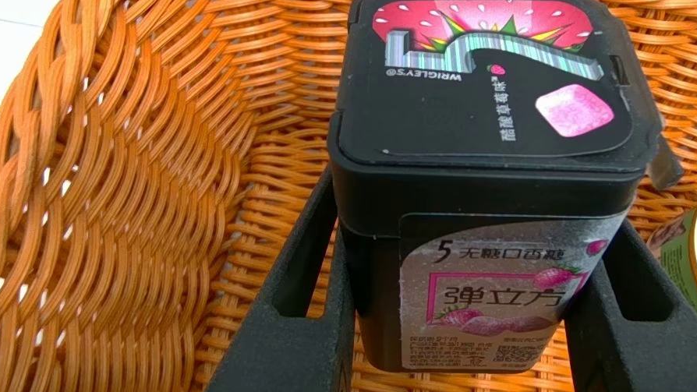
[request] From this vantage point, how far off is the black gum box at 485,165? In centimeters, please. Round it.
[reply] 6cm
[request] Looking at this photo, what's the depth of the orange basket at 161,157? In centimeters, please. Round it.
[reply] 16cm
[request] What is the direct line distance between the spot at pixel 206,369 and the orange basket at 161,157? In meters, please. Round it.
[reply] 0.07m
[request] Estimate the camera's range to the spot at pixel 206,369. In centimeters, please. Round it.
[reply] 17cm
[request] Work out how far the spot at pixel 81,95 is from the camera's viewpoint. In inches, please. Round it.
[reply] 5in
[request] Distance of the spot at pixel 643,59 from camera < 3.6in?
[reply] no
